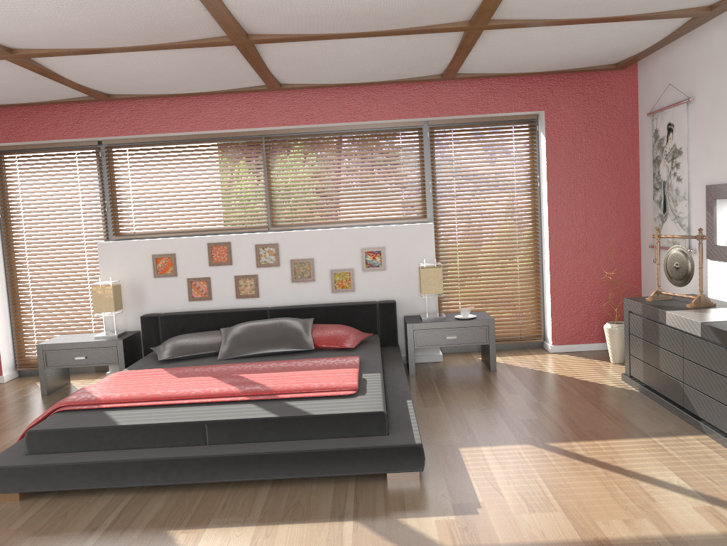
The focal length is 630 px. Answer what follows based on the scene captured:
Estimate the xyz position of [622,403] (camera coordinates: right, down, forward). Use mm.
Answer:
(1673, 840, 4058)

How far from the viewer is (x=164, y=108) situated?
213 inches

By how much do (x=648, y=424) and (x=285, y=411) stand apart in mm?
2104

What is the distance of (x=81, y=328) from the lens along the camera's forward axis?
5.77 meters

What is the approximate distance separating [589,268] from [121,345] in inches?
157

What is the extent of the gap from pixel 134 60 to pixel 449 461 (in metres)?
3.07

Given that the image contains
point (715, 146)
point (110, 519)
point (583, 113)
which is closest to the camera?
point (110, 519)

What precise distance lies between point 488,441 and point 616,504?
91 cm

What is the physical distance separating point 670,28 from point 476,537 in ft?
11.1

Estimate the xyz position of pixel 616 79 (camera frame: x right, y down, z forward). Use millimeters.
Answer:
(2154, -1646, 5357)

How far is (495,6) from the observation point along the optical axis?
11.0 ft

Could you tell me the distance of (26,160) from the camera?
18.5 ft

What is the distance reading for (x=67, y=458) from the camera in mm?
3123

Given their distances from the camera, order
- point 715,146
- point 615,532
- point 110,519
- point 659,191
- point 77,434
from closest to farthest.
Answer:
point 615,532 < point 110,519 < point 77,434 < point 715,146 < point 659,191

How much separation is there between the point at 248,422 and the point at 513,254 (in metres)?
3.28

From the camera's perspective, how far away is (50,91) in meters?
4.69

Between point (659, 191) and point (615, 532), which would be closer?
point (615, 532)

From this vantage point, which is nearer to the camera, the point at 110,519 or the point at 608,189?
the point at 110,519

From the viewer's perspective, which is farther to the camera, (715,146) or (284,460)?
(715,146)

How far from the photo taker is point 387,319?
5.27 m

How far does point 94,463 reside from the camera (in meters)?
3.06

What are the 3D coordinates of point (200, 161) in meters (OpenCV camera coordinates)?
(-1.46, -1.00, 5.64)

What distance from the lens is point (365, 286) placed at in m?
5.43
